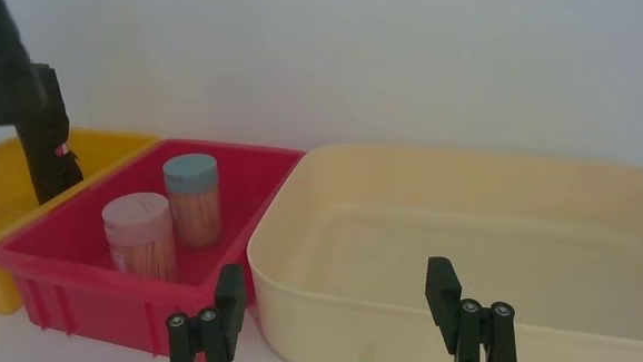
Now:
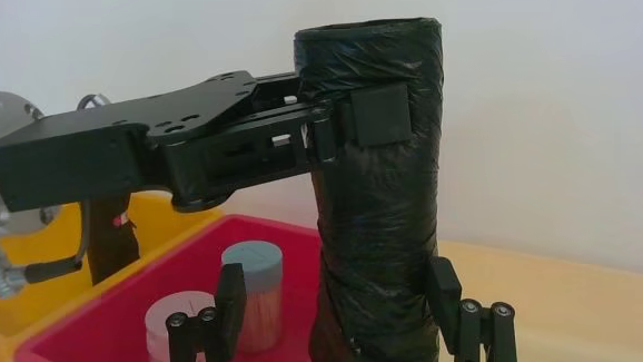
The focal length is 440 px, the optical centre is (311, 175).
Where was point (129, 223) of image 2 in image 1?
[70, 153]
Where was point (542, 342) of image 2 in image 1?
[433, 217]
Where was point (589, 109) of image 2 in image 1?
[463, 24]
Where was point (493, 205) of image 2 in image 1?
[394, 112]
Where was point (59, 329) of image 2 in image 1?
[24, 231]
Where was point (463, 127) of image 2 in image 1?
[365, 45]
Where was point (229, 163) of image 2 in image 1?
moved
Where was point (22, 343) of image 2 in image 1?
out of view
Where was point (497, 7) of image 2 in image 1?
out of view
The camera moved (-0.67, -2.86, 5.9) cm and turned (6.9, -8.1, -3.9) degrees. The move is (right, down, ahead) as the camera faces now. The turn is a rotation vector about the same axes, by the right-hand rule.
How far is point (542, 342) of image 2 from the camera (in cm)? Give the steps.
In image 1: (433, 217)
Lens distortion: small
Without the rotation = (433, 217) rotated by (-6.9, 8.1, 3.9) degrees = (501, 286)
Parallax in y = 286 - 342 = -56 px
Pixels from centre = 286 - 175 = 111 px
Depth = (focal length * move down - pixels from centre * move ahead) / parallax = (440 * (-2.86) - 111 * 5.9) / (-56) = (-1258.4 - 654.9) / (-56) = -1913.3 / (-56) = 34.2 cm
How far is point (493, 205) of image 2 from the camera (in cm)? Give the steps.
In image 1: (394, 112)
Lens distortion: small
Without the rotation = (394, 112) rotated by (-6.9, 8.1, 3.9) degrees = (462, 172)
Parallax in y = 172 - 205 = -33 px
Pixels from centre = 172 - 175 = -3 px
Depth = (focal length * move down - pixels from centre * move ahead) / parallax = (440 * (-2.86) - (-3) * 5.9) / (-33) = (-1258.4 - (-17.7)) / (-33) = -1240.7 / (-33) = 37.6 cm
